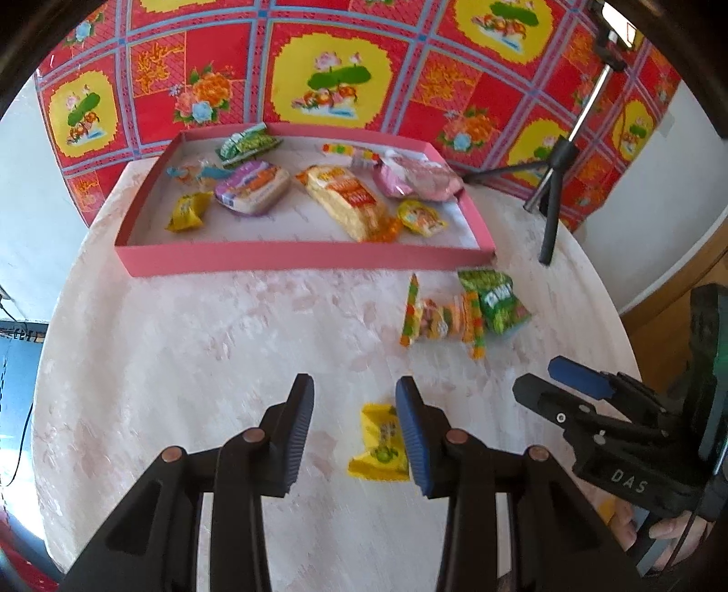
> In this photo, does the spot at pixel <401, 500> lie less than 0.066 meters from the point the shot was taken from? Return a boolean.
False
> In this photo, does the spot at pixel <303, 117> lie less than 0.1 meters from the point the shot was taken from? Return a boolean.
False
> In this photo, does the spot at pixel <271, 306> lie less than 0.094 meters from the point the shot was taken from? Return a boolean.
False
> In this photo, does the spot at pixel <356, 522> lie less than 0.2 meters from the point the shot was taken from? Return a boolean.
True
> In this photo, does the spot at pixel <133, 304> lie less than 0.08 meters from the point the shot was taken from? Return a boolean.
False
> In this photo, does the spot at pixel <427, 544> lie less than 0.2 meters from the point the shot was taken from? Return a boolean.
True
